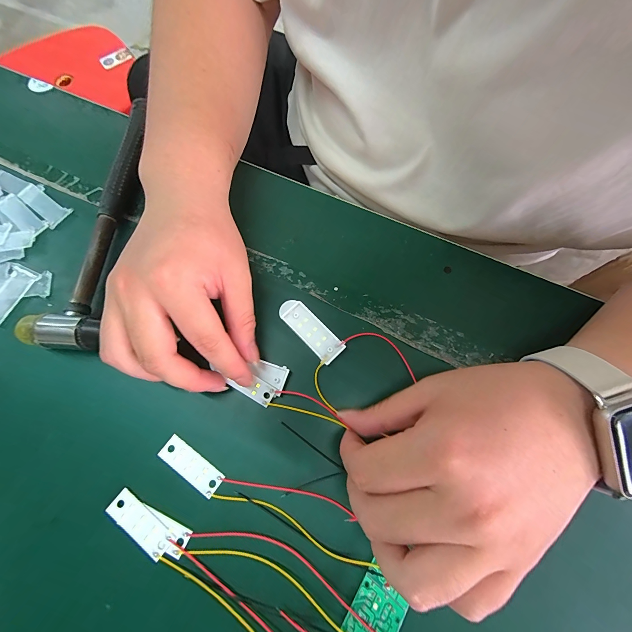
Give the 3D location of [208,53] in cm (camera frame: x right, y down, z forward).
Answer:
(-7.9, -19.2, 22.1)

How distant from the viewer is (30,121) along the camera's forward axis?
300 mm

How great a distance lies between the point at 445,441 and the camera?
127mm

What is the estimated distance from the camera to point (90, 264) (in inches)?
9.07

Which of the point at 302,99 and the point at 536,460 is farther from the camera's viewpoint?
the point at 302,99

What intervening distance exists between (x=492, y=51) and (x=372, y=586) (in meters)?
0.30

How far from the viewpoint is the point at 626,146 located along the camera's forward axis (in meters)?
0.14

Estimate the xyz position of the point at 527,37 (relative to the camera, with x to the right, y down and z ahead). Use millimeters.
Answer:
(103, -135, 144)

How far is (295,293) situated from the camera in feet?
0.79

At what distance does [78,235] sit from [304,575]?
0.31m

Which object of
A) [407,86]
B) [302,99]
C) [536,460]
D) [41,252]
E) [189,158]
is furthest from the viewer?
[302,99]

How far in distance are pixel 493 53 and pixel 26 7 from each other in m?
2.62

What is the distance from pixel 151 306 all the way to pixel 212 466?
0.11 metres

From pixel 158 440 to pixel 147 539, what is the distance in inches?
2.23

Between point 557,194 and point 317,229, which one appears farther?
point 317,229

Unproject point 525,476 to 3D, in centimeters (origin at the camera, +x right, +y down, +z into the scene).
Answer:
(8.7, 6.7, 12.3)

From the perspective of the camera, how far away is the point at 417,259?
0.811ft

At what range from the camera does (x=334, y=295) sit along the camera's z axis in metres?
0.24

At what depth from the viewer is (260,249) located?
25.2 cm

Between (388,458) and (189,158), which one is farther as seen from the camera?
(189,158)

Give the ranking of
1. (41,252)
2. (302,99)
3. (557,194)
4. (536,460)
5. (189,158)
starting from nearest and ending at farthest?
(536,460) < (557,194) < (189,158) < (41,252) < (302,99)

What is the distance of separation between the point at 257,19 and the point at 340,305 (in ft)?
0.85

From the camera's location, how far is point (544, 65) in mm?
143
